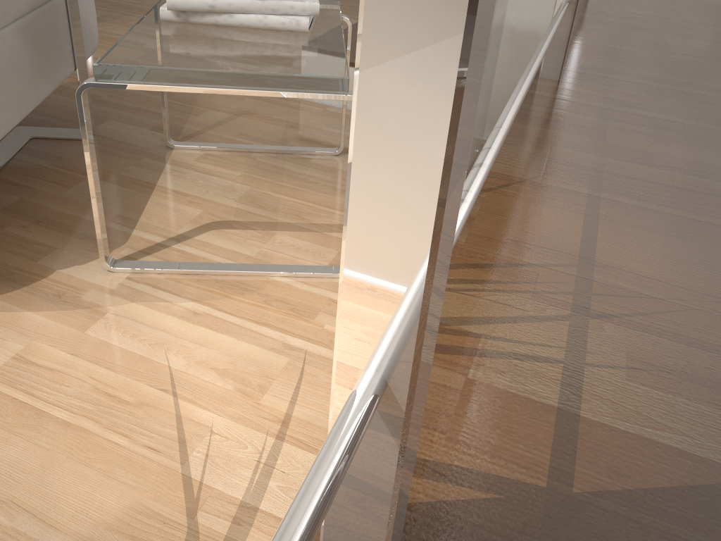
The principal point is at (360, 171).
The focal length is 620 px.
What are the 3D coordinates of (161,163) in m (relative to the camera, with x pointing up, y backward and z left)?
(0.02, -1.52, 0.49)

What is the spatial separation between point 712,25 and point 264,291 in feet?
3.53

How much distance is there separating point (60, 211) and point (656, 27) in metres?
1.29

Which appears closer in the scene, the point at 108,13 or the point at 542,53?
the point at 542,53

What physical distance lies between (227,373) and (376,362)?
809 millimetres

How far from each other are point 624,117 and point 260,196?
86 cm

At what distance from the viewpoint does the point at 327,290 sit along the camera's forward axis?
3.74 ft

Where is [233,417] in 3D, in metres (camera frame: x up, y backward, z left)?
(-0.35, -0.87, 0.18)

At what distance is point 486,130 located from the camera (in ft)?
5.90

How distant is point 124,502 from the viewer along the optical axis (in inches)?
29.6

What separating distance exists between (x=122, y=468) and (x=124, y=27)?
2.11 meters

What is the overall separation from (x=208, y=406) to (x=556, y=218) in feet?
1.97

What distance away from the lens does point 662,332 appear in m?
0.42

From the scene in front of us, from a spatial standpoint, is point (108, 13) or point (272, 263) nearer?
point (272, 263)

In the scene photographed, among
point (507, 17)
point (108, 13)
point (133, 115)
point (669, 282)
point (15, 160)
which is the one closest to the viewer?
point (669, 282)

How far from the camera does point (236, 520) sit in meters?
0.74

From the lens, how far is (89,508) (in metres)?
0.74

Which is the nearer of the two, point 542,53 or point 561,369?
point 561,369

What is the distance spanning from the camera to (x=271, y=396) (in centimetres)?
91

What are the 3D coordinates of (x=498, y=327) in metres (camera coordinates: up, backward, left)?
(-0.10, -0.41, -0.09)

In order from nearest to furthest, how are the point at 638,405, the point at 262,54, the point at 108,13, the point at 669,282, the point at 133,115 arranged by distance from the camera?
the point at 638,405 < the point at 669,282 < the point at 262,54 < the point at 133,115 < the point at 108,13

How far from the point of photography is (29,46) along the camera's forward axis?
1.26 metres

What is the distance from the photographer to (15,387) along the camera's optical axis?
0.89 metres
